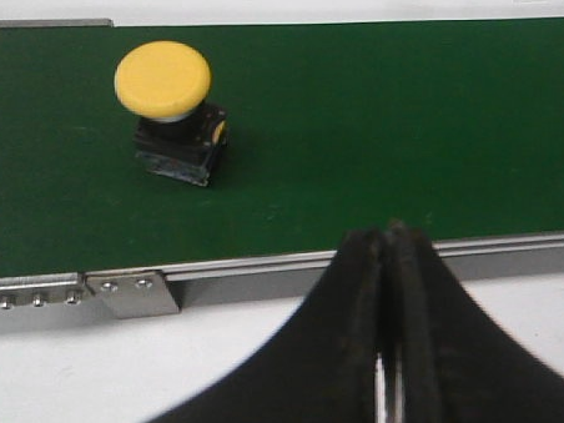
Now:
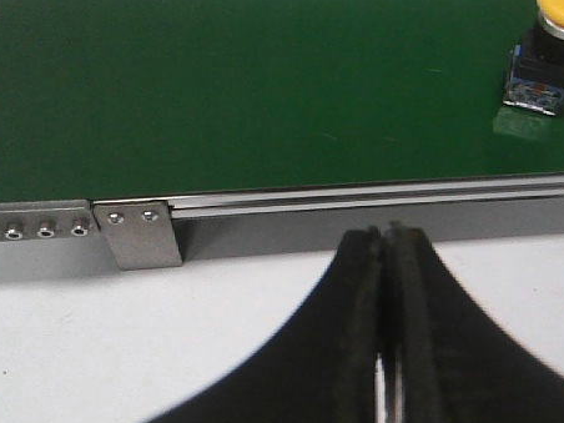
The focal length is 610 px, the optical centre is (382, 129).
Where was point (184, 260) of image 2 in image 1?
[181, 308]
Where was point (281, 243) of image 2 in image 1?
[280, 287]
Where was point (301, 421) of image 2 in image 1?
on the gripper
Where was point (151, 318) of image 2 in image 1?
[150, 371]
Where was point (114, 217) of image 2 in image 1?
[107, 286]
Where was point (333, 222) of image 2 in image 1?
hidden
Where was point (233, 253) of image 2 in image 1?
[232, 299]
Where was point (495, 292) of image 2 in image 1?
hidden
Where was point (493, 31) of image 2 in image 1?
[502, 62]
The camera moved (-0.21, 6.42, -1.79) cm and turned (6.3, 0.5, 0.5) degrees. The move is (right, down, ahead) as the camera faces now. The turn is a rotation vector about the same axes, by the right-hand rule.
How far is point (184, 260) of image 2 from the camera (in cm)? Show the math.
Match in image 1: (181, 308)
Lens distortion: small
With the camera's turn undone = (181, 308) rotated by (-6.3, -0.5, -0.5) degrees = (169, 386)
Parallax in y = 386 - 260 = 126 px
Pixels from centre = 386 - 129 = 257 px
Depth = (focal length · move down - pixels from centre · move ahead) / parallax = (610 · 6.42 - 257 · (-1.79)) / 126 = (3916.2 - (-460.03)) / 126 = 4376.23 / 126 = 34.7 cm
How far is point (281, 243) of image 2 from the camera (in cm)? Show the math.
Match in image 1: (280, 287)
Lens distortion: small
With the camera's turn undone = (280, 287) rotated by (-6.3, -0.5, -0.5) degrees = (272, 362)
Parallax in y = 362 - 243 = 119 px
Pixels from centre = 362 - 129 = 233 px
Depth = (focal length · move down - pixels from centre · move ahead) / parallax = (610 · 6.42 - 233 · (-1.79)) / 119 = (3916.2 - (-417.07)) / 119 = 4333.27 / 119 = 36.4 cm
